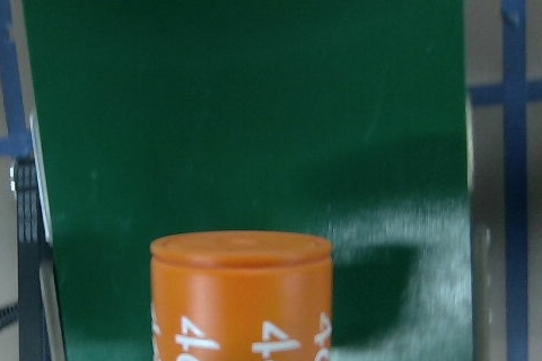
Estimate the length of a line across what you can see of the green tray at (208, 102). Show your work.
True size ≈ 13.4 cm
Edge pixels: (51, 210), (469, 195)
Apparent size = √((469 − 51)² + (210 − 195)²) = 418 px
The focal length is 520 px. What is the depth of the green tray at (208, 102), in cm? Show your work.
Distance from the camera = focal length × true size / apparent size = 520 × 13.4 / 418 = 16.7 cm
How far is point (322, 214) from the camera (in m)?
0.17
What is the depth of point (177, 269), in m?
0.12
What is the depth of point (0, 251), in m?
0.26
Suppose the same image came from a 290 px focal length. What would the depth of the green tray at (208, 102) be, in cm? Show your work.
Distance from the camera = focal length × true size / apparent size = 290 × 13.4 / 418 = 9.3 cm
